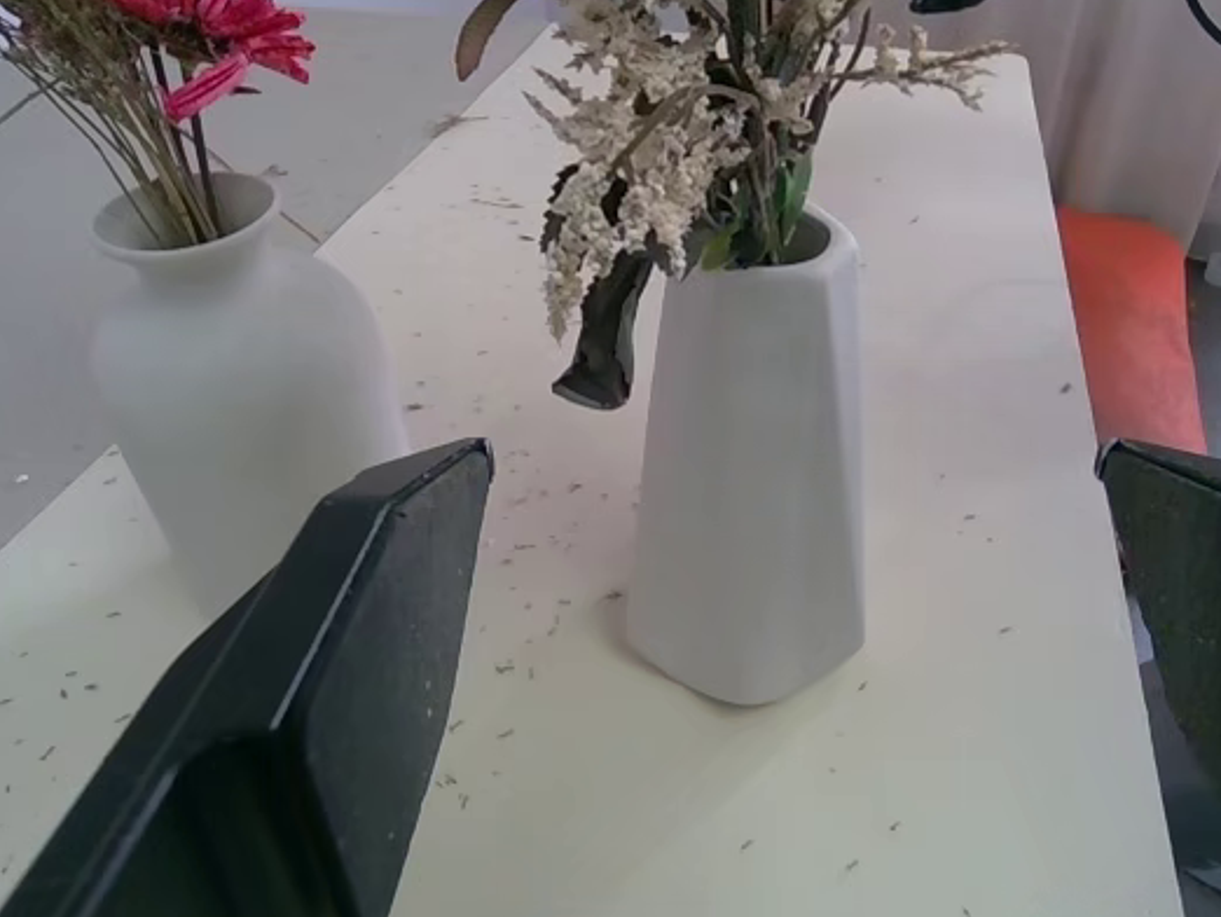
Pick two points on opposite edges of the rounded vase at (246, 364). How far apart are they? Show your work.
Physical span: about 7.4 cm
Endpoints: (111, 434), (366, 302)
Apparent span = sqrt((366 - 111)^2 + (434 - 302)^2) = 287 px
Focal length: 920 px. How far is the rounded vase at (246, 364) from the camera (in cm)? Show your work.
Depth = focal length * physical span / apparent span = 920 * 7.4 / 287 = 23.7 cm
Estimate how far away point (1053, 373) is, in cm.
40.8
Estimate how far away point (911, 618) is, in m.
0.302
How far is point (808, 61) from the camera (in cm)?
16.2
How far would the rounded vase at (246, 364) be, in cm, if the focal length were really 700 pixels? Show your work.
Depth = focal length * physical span / apparent span = 700 * 7.4 / 287 = 18.0 cm
